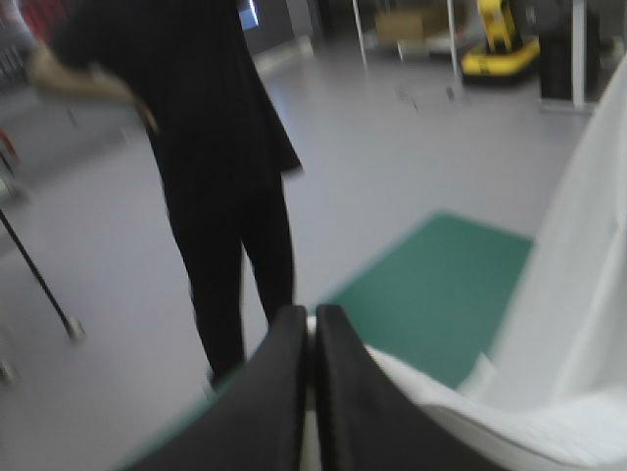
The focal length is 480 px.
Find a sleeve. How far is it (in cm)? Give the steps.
Pixel: (79, 43)
Endpoints: (69, 19), (107, 51)
Span in the image = √((107 - 69)² + (51 - 19)²) = 50 px
Physical span ≈ 11.0 cm
Distance from the camera = focal length × physical span / span in the image = 480 × 11.0 / 50 = 105.6 cm
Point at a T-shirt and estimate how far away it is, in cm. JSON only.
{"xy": [179, 53], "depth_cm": 117.9}
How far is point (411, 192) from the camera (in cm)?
282.0
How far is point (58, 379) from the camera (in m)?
2.286
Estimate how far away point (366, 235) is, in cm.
255.5
